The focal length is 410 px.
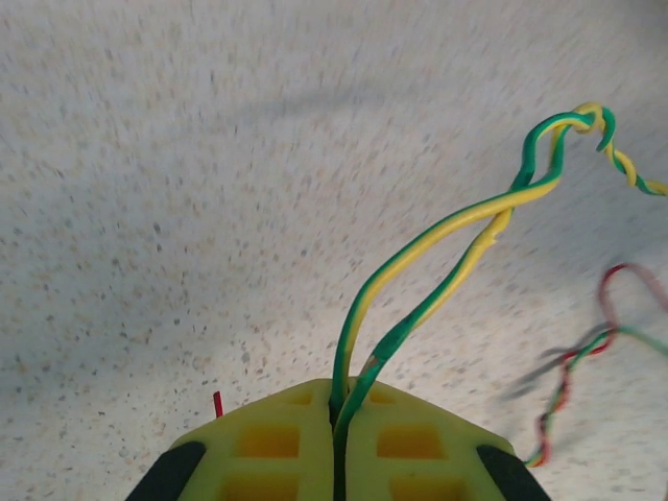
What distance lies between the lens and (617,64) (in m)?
0.302

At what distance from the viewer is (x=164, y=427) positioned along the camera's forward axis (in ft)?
0.616

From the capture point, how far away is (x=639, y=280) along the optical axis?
0.810ft

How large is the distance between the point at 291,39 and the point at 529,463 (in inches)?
11.27

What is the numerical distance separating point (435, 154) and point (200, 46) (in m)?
0.164

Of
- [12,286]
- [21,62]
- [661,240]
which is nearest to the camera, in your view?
[12,286]

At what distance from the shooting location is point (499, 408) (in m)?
0.211

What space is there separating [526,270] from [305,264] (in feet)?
0.427

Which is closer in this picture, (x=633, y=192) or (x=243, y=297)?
(x=243, y=297)

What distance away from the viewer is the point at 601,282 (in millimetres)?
243

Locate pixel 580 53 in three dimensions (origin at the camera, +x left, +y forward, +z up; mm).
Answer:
(-185, 301, 147)

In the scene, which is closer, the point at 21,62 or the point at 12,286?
the point at 12,286

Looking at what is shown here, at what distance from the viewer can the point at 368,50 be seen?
27.4 cm

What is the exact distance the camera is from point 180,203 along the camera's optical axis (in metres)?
0.222

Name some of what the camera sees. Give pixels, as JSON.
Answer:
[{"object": "yellow-green cable", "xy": [519, 188]}]

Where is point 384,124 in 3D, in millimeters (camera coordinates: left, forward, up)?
(-32, 256, 79)

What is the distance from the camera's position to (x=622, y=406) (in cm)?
22.1

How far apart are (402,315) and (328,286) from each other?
0.141ft
